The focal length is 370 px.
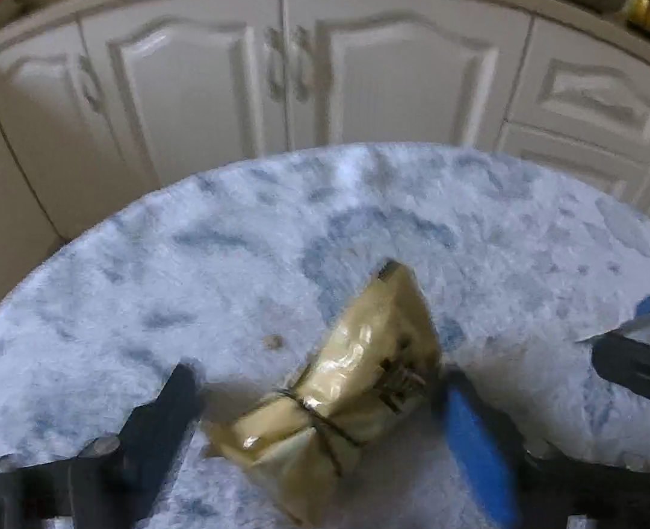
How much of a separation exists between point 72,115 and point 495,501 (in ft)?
3.083

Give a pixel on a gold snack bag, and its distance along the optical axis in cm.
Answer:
(346, 395), 9.4 cm

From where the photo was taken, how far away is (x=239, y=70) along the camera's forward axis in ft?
1.953

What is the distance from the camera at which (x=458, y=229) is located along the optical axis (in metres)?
0.183

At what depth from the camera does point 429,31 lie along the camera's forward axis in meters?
0.506

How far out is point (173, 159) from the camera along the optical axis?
0.765 m

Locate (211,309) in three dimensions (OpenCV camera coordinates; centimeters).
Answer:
(-4.7, 1.9, 15.1)

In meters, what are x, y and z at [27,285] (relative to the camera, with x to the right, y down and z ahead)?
(-0.160, 0.010, 0.157)

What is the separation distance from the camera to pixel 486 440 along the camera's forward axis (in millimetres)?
75

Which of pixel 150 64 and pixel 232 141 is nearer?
pixel 150 64

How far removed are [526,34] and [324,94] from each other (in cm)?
37.1

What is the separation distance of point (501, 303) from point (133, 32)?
0.713m

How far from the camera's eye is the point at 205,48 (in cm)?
56.0

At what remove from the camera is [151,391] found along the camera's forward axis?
127mm

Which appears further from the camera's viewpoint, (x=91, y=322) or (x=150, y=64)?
(x=150, y=64)

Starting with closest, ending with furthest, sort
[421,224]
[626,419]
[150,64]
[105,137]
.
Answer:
[626,419]
[421,224]
[150,64]
[105,137]

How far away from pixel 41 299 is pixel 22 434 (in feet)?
0.231

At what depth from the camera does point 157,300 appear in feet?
0.501
